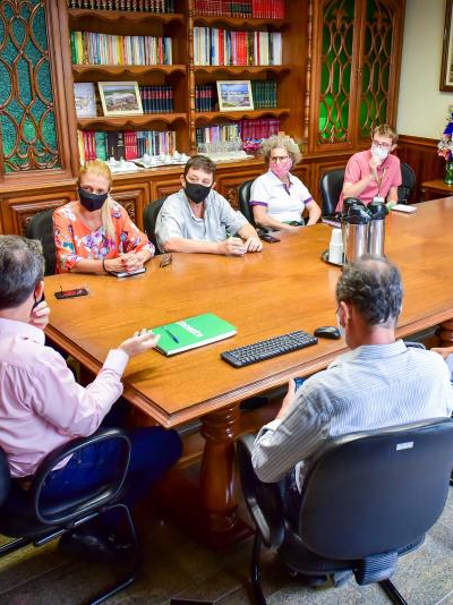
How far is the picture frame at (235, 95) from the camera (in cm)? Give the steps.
Endpoints: (217, 96), (253, 96)
Actual span ≈ 29.4 cm
Span in the image = 253 − 217 = 36 px
Focal length ≈ 660 px
Depth = focal length × actual span / span in the image = 660 × 29.4 / 36 = 539.0 cm
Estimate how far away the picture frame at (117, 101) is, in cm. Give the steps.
Endpoints: (99, 99), (141, 99)
Actual span ≈ 30.7 cm
Span in the image = 141 − 99 = 42 px
Depth = focal length × actual span / span in the image = 660 × 30.7 / 42 = 482.4 cm
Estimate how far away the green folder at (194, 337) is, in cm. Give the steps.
Endpoints: (155, 348), (233, 325)
Actual span ≈ 28.0 cm
Span in the image = √((233 − 155)² + (348 − 325)²) = 81 px
Depth = focal length × actual span / span in the image = 660 × 28.0 / 81 = 228.1 cm
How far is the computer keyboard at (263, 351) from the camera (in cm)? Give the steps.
Endpoints: (224, 361), (315, 336)
Actual span ≈ 31.1 cm
Span in the image = √((315 − 224)² + (361 − 336)²) = 94 px
Depth = focal length × actual span / span in the image = 660 × 31.1 / 94 = 218.4 cm
